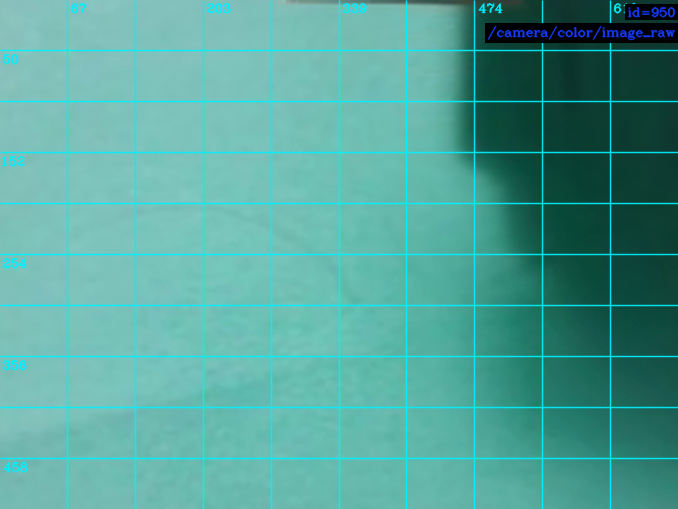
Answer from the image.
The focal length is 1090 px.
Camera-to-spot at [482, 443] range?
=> 15.9 cm.
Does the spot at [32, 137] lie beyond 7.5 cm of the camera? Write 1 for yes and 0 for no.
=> 1
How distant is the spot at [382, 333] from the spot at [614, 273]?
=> 3.5 cm.
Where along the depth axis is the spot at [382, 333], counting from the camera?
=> 16.4 cm.
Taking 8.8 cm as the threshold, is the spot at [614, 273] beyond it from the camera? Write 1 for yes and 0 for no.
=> 1
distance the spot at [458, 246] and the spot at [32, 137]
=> 7.1 cm.
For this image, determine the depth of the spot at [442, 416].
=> 16.0 cm.
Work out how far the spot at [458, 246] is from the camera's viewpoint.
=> 16.3 cm.
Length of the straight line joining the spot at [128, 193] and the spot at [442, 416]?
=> 6.0 cm.
